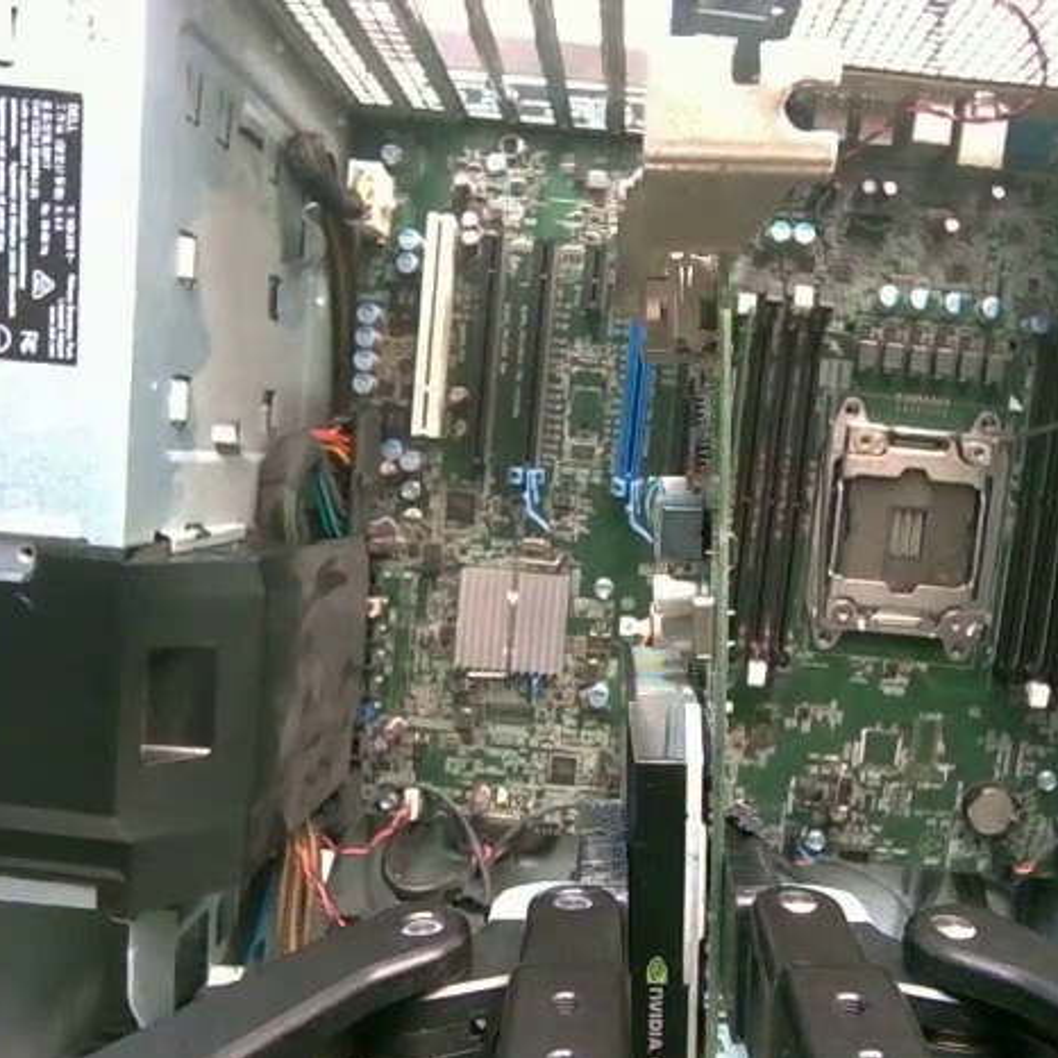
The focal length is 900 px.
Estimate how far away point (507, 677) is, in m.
0.371
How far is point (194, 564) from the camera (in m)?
0.235
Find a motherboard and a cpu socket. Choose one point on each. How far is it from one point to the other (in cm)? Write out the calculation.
Motherboard: at (925, 375), depth: about 35.9 cm
Cpu socket: at (909, 500), depth: about 36.2 cm
Difference across the image: about 5.0 cm
Depth difference = 36.2 - 35.9 = 0.3 cm
Distance = sqrt(difference across the image^2 + depth difference^2) = sqrt(5.0^2 + 0.3^2) = 5.0 cm
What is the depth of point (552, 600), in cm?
36.5
